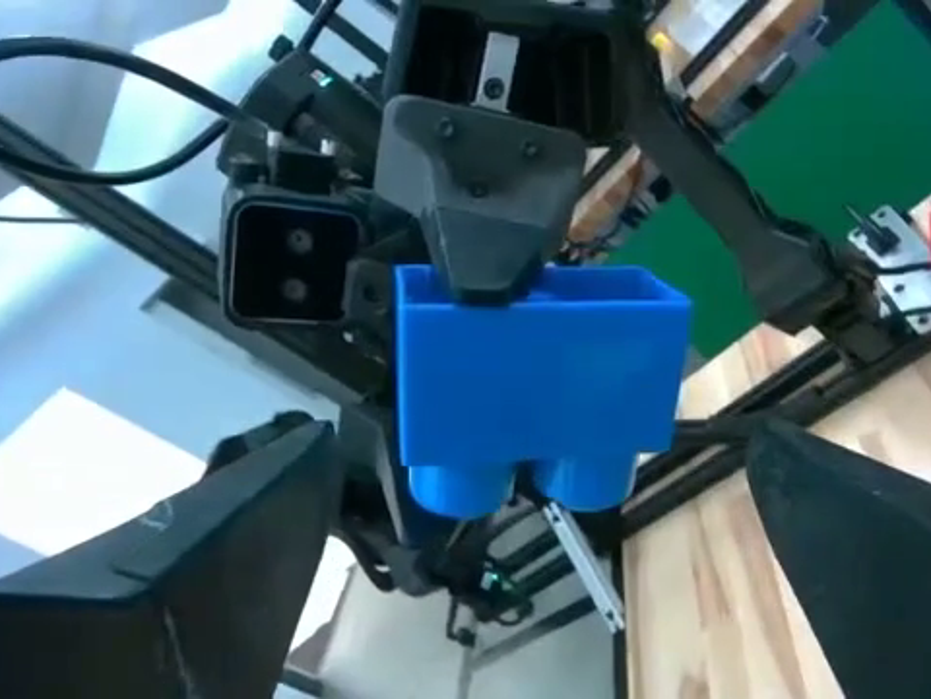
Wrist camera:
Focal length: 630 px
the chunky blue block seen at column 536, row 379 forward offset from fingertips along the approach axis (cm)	2.9
